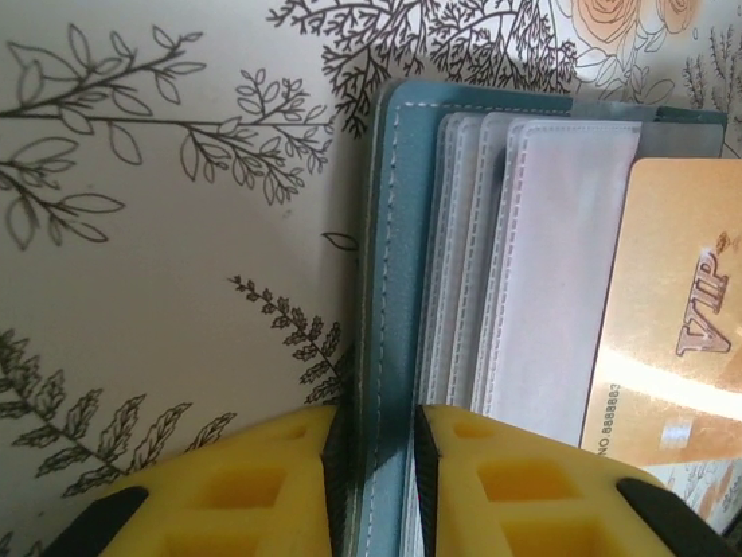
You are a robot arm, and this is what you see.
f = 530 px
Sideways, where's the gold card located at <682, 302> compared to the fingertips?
7.4 cm right.
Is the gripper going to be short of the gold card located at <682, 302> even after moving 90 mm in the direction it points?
No.
